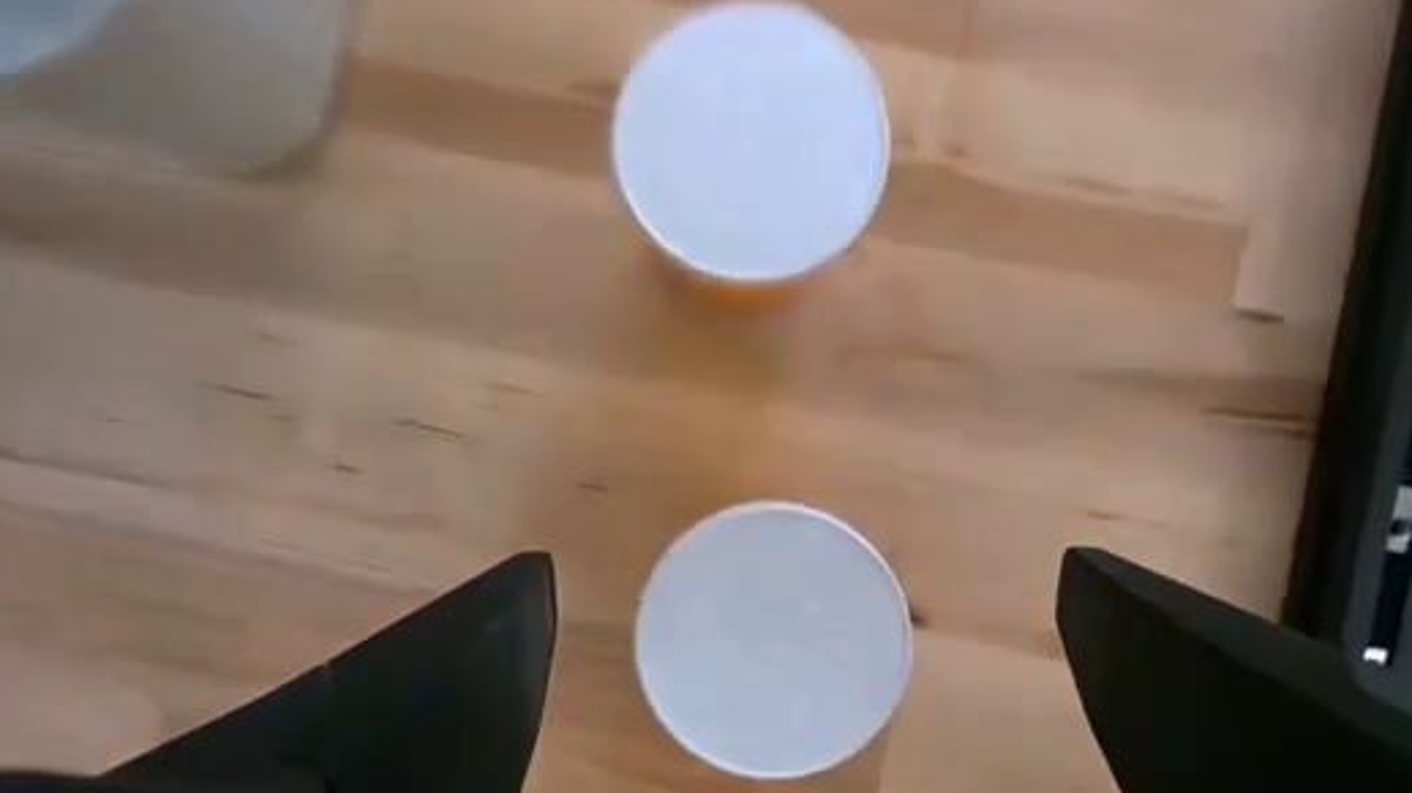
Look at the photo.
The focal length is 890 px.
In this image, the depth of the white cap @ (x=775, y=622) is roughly 14 centimeters.
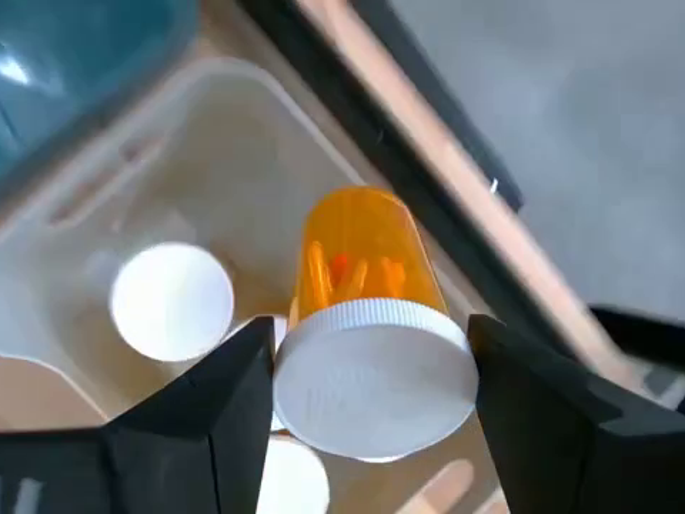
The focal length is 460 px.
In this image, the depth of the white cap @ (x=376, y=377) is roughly 10 centimeters.
